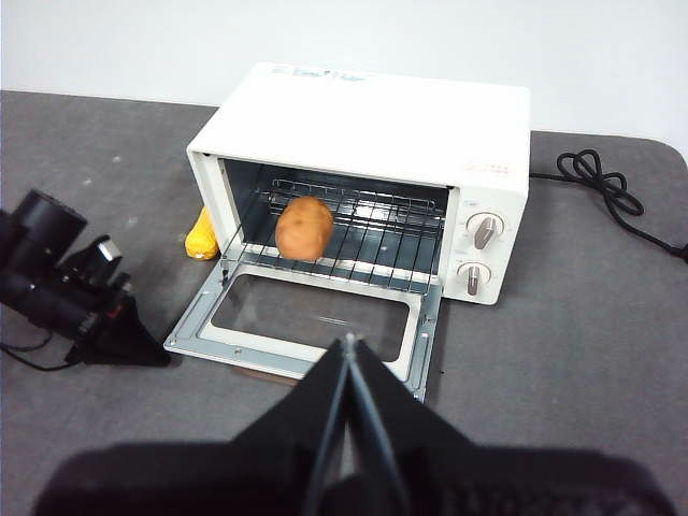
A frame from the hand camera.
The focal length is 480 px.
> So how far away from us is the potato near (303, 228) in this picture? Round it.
0.53 meters
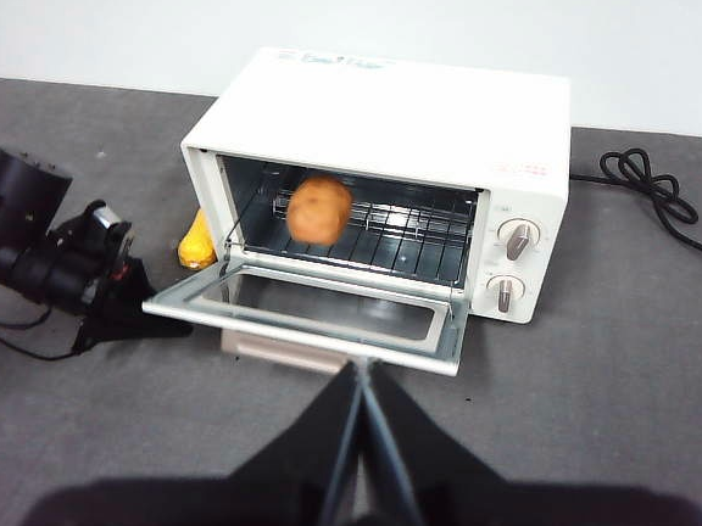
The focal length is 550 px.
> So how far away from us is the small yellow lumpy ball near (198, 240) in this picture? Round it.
0.66 meters
